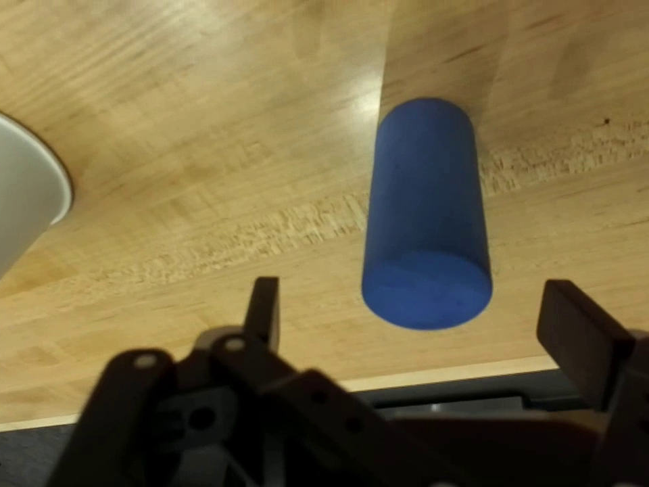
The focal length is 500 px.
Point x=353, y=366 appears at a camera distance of 32.4 cm.
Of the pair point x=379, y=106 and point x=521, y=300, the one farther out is point x=521, y=300.
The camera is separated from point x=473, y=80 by 17.3 cm.
